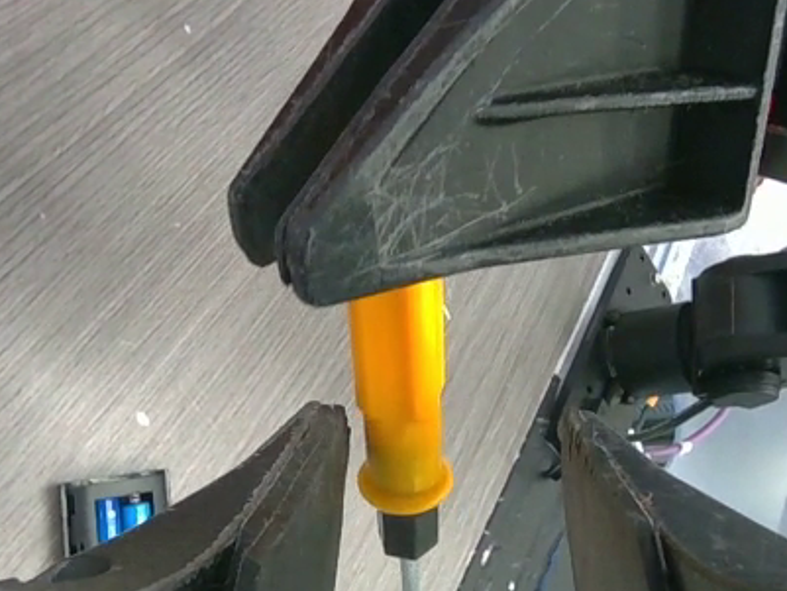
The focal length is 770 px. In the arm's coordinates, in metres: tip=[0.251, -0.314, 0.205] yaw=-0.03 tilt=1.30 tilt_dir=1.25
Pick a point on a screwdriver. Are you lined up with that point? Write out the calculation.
Screwdriver: at (397, 324)
Where the gripper would land if lowered vertically: (74, 480)
Error right in the image ~ -0.023 m (measured parallel to the ground, though from here the point appears right of the landing spot)
Error up in the image ~ 0.012 m
Image right, in the arm's axes = (cos(yaw), sin(yaw)) = (cos(-0.03), sin(-0.03)) = (1.000, -0.030)
Image up, in the arm's axes = (-sin(yaw), cos(yaw)) = (0.030, 1.000)
Move = error right * image right + error up * image up = -0.023 * (1.000, -0.030) + 0.012 * (0.030, 1.000) = (-0.023, 0.013) m
Goal = tip + move = (0.251, -0.314) + (-0.023, 0.013) = (0.228, -0.301) m
Length of the move = sqrt((-0.023)**2 + 0.013**2) = 0.026 m
Lined up (within 0.02 m)? 0.026 >= 0.02, so no
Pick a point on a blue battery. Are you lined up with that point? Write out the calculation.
Blue battery: at (108, 507)
Where the gripper would land if lowered vertically: (74, 480)
Error right in the image ~ 0.012 m
Error up in the image ~ -0.009 m
Image right, in the arm's axes = (cos(yaw), sin(yaw)) = (cos(-0.03), sin(-0.03)) = (1.000, -0.030)
Image up, in the arm's axes = (-sin(yaw), cos(yaw)) = (0.030, 1.000)
Move = error right * image right + error up * image up = 0.012 * (1.000, -0.030) + (-0.009) * (0.030, 1.000) = (0.012, -0.009) m
Goal = tip + move = (0.251, -0.314) + (0.012, -0.009) = (0.263, -0.323) m
Length of the move = sqrt(0.012**2 + (-0.009)**2) = 0.015 m
Lined up (within 0.02 m)? 0.015 < 0.02, so yes
